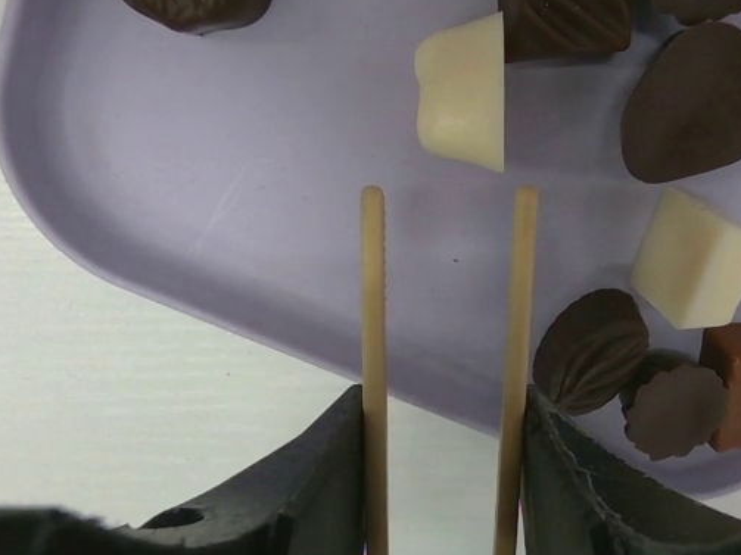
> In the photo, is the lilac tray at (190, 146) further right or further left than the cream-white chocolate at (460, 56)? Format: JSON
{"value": "left"}
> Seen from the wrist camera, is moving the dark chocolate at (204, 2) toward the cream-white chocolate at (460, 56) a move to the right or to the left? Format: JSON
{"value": "right"}
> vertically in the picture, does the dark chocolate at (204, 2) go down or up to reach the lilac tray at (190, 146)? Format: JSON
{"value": "down"}
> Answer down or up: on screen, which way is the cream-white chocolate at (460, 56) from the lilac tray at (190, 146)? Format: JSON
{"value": "up"}
